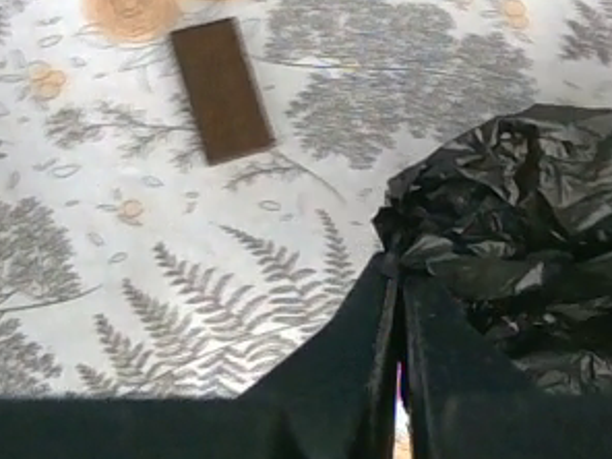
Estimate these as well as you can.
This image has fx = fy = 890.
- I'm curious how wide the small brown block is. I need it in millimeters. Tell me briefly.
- About 30 millimetres.
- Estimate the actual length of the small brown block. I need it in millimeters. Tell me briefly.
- Around 60 millimetres long.
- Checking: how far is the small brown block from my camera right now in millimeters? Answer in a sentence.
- It's 384 millimetres away.
